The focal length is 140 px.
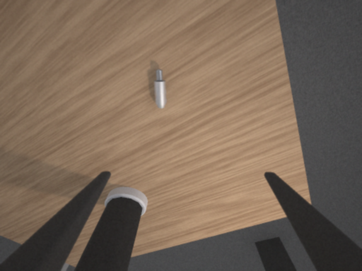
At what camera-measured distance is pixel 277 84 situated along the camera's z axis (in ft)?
0.65

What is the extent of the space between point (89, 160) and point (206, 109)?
234 millimetres

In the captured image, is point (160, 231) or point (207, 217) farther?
point (160, 231)

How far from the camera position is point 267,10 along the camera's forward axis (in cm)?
15.7

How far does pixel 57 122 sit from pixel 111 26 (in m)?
0.17

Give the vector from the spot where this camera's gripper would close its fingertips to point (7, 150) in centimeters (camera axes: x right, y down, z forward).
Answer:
(-31.9, 0.2, 16.4)

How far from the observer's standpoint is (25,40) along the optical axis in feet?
0.57

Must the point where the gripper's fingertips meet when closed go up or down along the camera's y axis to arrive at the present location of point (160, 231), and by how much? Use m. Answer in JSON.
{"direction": "down", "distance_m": 0.242}

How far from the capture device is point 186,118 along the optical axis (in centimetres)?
22.4

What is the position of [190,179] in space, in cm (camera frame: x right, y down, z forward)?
(2.0, 9.1, 29.3)

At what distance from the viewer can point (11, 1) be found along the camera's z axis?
0.509 ft

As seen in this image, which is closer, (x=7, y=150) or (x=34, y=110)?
(x=34, y=110)

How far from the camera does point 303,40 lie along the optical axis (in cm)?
73.2

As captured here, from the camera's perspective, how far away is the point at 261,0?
6.03 inches

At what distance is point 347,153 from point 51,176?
1.74 meters

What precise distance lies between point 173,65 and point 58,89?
0.552ft

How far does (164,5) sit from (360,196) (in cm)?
221.6

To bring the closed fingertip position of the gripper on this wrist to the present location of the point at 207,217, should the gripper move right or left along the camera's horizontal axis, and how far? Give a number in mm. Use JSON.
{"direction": "right", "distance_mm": 64}

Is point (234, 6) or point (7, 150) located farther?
point (7, 150)

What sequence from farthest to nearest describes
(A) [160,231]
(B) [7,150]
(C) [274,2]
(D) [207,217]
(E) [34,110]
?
(A) [160,231] → (D) [207,217] → (B) [7,150] → (E) [34,110] → (C) [274,2]

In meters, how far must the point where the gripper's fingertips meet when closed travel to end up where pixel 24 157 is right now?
0.34

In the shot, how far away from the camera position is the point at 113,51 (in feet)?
0.59

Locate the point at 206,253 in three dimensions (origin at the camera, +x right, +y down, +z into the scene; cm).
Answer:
(35.2, 166.2, 199.8)

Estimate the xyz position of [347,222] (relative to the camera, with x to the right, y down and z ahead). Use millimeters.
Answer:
(1840, 965, 1574)

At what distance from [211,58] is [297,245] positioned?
2717 mm

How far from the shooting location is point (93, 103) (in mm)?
213

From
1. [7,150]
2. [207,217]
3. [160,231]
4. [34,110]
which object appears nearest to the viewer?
[34,110]
